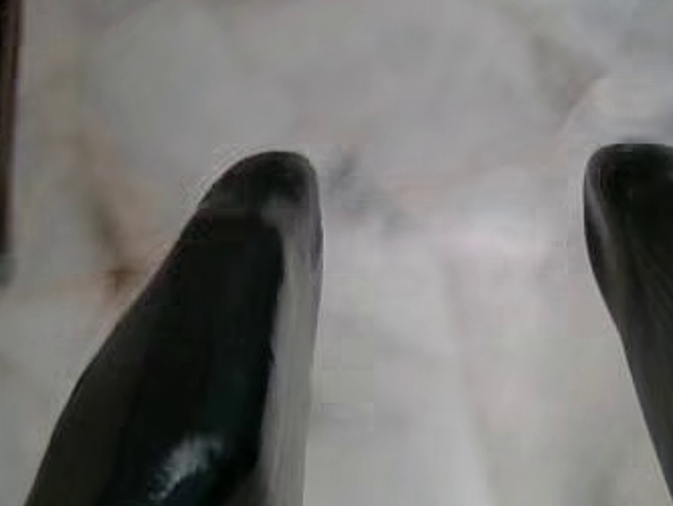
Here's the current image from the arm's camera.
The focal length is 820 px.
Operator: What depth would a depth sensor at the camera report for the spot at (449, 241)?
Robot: 84.1 centimetres
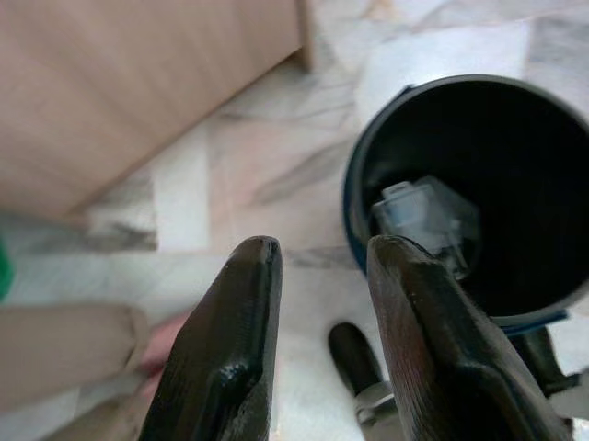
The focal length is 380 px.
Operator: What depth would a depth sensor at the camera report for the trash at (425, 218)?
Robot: 66.8 centimetres
